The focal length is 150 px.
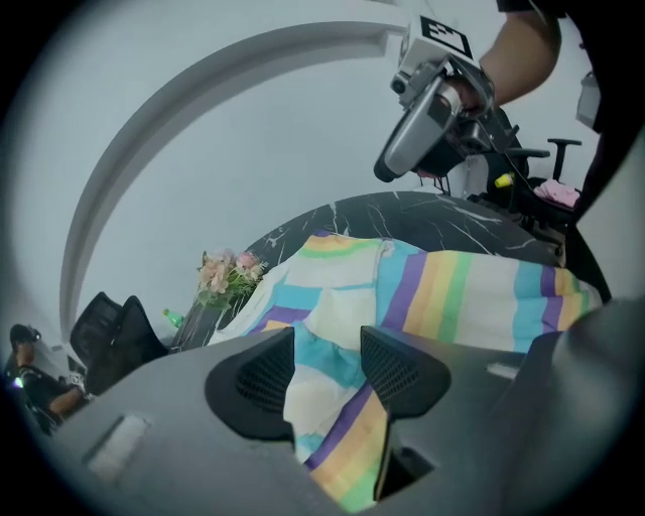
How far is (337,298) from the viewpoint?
0.193 metres

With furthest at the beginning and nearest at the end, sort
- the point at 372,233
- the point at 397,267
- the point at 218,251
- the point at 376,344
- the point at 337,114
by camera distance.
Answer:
the point at 337,114 > the point at 218,251 > the point at 372,233 > the point at 397,267 > the point at 376,344

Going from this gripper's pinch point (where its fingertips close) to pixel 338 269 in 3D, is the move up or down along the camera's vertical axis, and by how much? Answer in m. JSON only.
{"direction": "up", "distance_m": 0.029}

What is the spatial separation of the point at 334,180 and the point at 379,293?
0.755 m

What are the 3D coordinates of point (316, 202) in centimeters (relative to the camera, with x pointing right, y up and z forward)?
(-4.6, 28.3, 81.0)

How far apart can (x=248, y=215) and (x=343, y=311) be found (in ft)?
2.409

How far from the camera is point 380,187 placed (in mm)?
893

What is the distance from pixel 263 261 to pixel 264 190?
0.471m

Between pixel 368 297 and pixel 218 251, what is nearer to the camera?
pixel 368 297

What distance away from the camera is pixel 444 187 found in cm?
79.6

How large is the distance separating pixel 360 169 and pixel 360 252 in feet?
2.496

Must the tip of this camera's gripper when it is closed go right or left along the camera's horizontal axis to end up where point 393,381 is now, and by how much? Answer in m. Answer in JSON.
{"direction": "right", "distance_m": 0.025}

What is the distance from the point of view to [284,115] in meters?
0.553

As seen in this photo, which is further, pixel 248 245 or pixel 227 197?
pixel 248 245

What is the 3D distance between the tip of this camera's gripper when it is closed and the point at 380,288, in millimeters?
92

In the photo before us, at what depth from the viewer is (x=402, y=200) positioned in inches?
12.79

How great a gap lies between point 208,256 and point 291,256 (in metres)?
0.187

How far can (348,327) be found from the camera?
15.7cm

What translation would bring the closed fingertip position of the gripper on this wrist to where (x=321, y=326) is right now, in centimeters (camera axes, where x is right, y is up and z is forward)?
(-1.2, -3.3, 6.2)

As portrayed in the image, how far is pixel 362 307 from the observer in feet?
0.548

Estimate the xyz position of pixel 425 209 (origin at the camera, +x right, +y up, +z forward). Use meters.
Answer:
(0.200, 0.089, 0.266)

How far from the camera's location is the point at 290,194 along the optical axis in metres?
0.745

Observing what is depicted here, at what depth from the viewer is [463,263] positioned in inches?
5.53

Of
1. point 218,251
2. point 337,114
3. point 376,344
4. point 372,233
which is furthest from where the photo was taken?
point 337,114

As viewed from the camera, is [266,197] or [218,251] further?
[266,197]

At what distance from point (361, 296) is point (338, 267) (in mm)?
65

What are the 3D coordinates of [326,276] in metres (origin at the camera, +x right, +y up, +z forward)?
(0.001, -0.035, 0.226)
